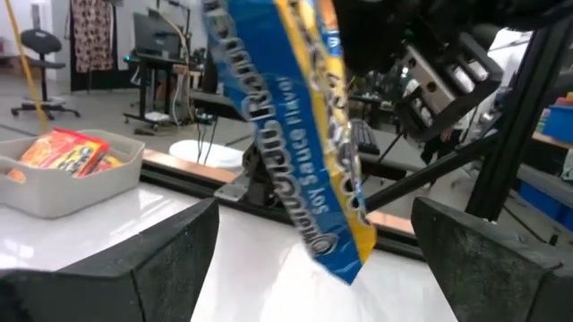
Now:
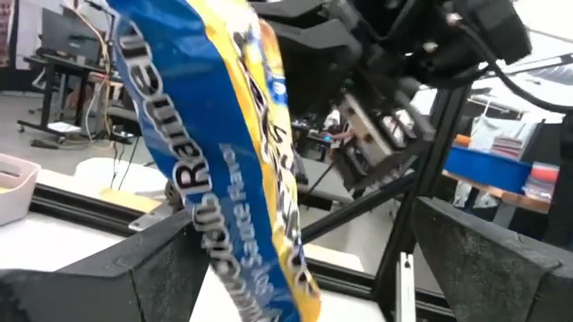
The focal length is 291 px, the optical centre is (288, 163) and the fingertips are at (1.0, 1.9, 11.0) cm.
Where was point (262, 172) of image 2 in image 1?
[311, 99]
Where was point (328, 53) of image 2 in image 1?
[387, 5]
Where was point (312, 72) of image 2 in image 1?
[371, 29]
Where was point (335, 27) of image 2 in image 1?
out of view
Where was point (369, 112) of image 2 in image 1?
[432, 61]
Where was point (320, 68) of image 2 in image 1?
[379, 22]
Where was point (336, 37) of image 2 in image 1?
out of view
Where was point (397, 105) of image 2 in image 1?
[461, 48]
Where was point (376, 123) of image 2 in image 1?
[440, 71]
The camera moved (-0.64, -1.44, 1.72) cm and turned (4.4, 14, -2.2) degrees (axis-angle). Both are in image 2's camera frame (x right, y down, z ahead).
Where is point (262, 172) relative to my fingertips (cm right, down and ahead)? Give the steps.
Same point in image 1: (311, 99)
Lens distortion: small
With the camera's turn undone = (311, 99) rotated by (-4.4, -14, 2.2) degrees = (242, 121)
Disparity in y = 121 - 172 = -51 px
Pixels from centre = 121 - 163 = -42 px
Depth = (focal length * move down - pixels from centre * move ahead) / disparity = (291 * (-1.44) - (-42) * 1.72) / (-51) = (-419.04 - (-72.24)) / (-51) = -346.8 / (-51) = 6.8 cm
Right of the camera = (x - centre x) * depth / focal length = (262 - 288) * 6.8 / 291 = -0.6 cm
Down from the camera = (y - centre y) * depth / focal length = (172 - 163) * 6.8 / 291 = 0.2 cm
From the fingertips = (right, down, depth) - fingertips = (-0.6, 0.2, 6.8) - (1.0, 1.9, 11.0) = (-1.6, -1.7, -4.2) cm
Would the fingertips close on that exact spot? no
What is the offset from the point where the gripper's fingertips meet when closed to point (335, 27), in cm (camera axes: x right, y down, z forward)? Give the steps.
Same point in image 1: out of view, so can't triangulate
Depth ≈ 16.3 cm
Right of the camera = (x - centre x) * depth / focal length = (335 - 288) * 16.3 / 291 = 2.6 cm
Down from the camera = (y - centre y) * depth / focal length = (27 - 163) * 16.3 / 291 = -7.6 cm
From the fingertips = (right, down, depth) - fingertips = (2.6, -7.6, 16.3) - (1.0, 1.9, 11.0) = (1.6, -9.5, 5.3) cm
Would the fingertips close on that exact spot? no
